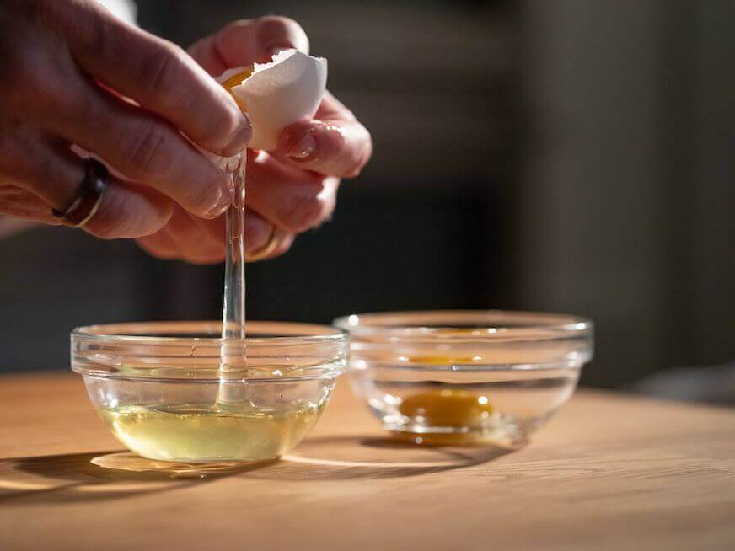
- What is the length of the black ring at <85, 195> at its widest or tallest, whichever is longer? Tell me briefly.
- It's 24 mm long.
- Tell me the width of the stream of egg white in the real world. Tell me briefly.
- Close to 8 mm.
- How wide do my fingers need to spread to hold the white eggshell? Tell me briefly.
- Just about 42 mm.
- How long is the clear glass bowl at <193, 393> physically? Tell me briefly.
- Probably 90 mm.
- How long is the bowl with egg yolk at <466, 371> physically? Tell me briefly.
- Roughly 96 mm.
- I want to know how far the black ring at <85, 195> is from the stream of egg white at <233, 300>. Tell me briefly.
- It comes to 72 mm.
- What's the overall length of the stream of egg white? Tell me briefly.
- 94 mm end to end.
